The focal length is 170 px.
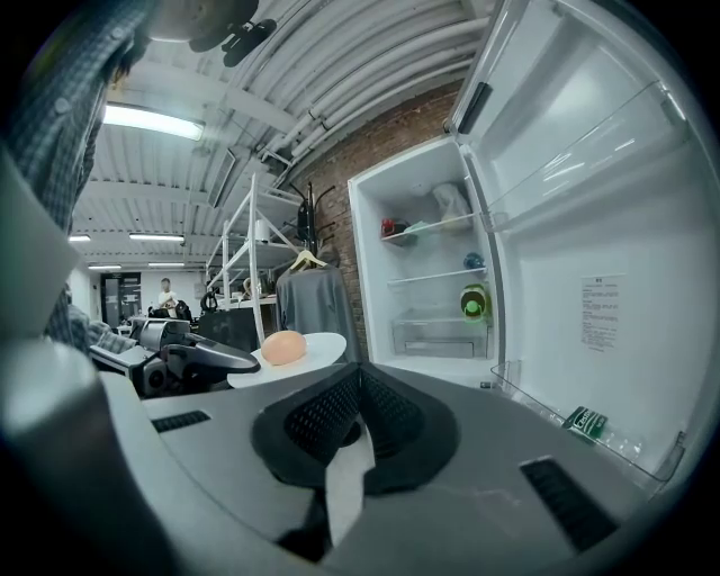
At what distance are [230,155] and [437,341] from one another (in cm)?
249.6

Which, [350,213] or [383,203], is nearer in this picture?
[383,203]

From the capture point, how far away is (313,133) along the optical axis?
4.038 feet

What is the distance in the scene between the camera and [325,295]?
0.89 metres

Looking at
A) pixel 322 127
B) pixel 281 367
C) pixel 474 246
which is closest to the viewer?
pixel 281 367

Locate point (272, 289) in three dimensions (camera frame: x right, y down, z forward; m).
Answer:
(-0.849, 0.049, 1.537)

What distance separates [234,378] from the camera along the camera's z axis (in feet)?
0.49

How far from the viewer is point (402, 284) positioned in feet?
2.88

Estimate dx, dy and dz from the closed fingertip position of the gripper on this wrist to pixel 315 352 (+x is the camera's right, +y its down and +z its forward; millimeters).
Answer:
(-50, 33, 97)

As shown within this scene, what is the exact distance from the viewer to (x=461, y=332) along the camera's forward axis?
54.3 cm

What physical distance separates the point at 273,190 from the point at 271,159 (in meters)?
0.77

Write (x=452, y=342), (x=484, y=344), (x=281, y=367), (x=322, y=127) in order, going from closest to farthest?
(x=281, y=367) → (x=484, y=344) → (x=452, y=342) → (x=322, y=127)

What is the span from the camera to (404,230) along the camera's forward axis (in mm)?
722

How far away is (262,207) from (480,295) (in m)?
1.65

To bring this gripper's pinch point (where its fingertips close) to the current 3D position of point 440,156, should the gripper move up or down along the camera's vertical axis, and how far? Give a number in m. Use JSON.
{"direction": "up", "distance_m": 0.507}

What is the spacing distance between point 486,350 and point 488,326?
0.08 m

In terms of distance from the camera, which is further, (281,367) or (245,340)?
(245,340)

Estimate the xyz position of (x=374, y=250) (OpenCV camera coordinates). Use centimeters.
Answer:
(5.4, -14.2, 69.5)

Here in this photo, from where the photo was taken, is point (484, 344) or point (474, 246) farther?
point (474, 246)

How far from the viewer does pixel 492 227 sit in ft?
0.99

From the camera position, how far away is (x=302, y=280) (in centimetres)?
94.4

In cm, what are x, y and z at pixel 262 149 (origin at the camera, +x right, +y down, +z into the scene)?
(-111.9, -154.7, 148.0)

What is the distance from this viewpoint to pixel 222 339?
41.21 inches

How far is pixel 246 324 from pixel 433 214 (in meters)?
1.37

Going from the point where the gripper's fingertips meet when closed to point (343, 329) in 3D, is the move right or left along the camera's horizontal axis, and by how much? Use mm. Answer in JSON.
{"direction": "left", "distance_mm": 81}

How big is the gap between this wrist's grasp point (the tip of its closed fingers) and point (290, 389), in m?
0.04
